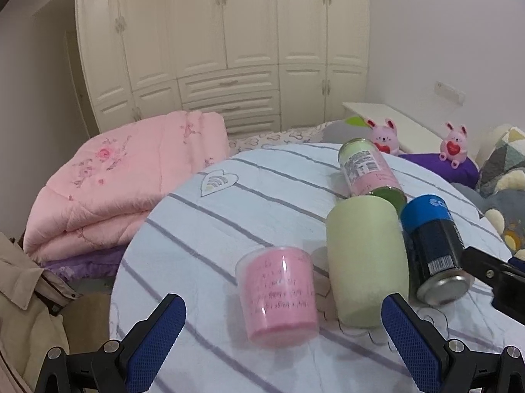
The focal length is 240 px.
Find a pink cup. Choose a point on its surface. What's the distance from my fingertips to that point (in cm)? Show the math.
Where the fingertips would meet: pixel (281, 289), depth ≈ 13.1 cm
Pink cup: pixel (275, 277), depth ≈ 17.6 cm
Forward = object depth − fingertip depth = 17.6 − 13.1 = 4.5 cm
Right of the fingertips ≈ -0.5 cm
Down from the fingertips ≈ 0.2 cm
Distance = √(forward² + right² + down²) = √(4.5² + (-0.5)² + 0.2²) = 4.5 cm
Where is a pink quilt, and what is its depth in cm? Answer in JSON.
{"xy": [93, 206], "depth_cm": 60.9}
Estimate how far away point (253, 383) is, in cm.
16.2
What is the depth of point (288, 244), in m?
0.272
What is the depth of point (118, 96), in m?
1.364
